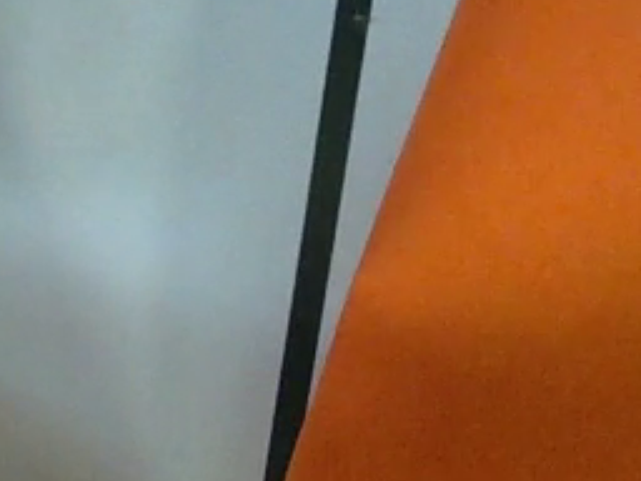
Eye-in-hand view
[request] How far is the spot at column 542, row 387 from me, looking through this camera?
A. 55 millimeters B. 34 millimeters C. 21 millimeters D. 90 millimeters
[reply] D
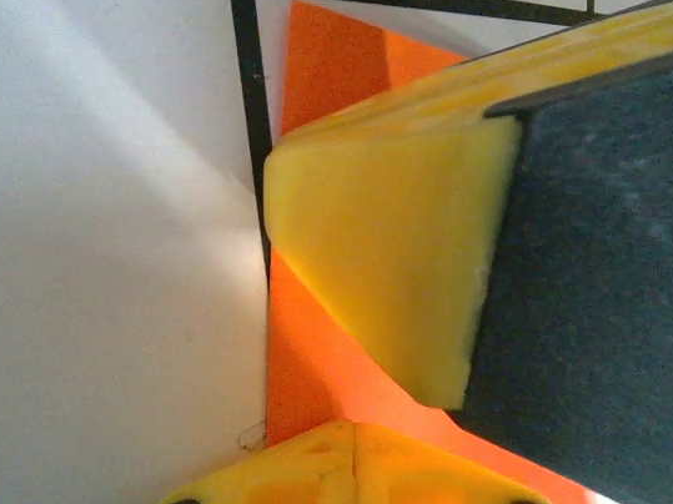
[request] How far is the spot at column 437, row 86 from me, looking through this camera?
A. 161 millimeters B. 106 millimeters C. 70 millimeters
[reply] C
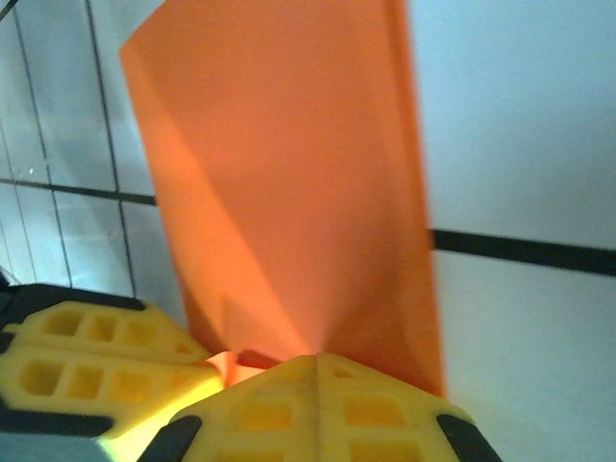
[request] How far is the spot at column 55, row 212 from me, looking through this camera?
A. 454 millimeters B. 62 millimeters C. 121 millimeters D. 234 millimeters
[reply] D
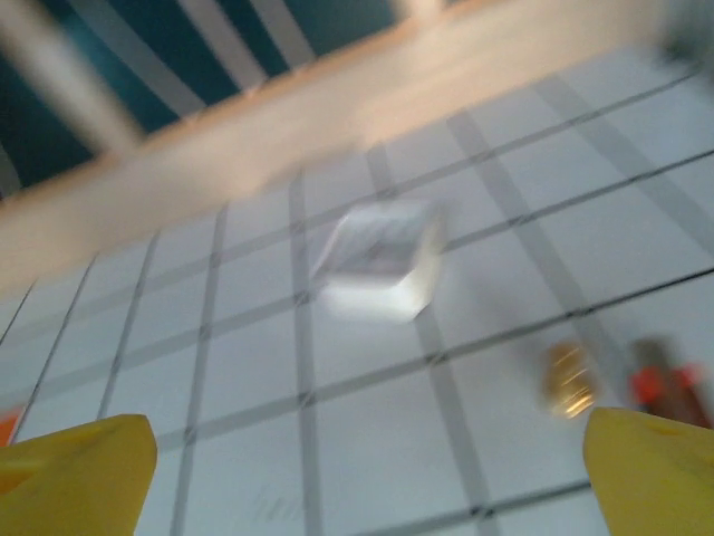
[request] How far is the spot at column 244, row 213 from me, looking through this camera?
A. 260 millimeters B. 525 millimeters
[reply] B
